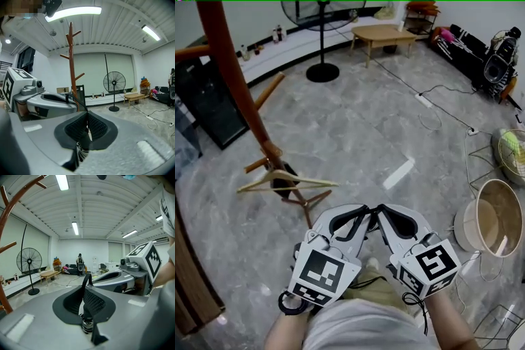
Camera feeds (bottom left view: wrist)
**Question:** Tell me the distance from the viewpoint to pixel (57,225). (in metres)
**Answer:** 2.03 m

**Question:** What's the distance between pixel (81,278) and pixel (85,248) (metres)?
**Answer:** 2.19 m

**Question:** please estimate depth for pixel (85,248)
(in metres)
**Answer:** 3.71 m

**Question:** Could you estimate how far pixel (81,278) is from the camera (metres)?
**Answer:** 2.68 m

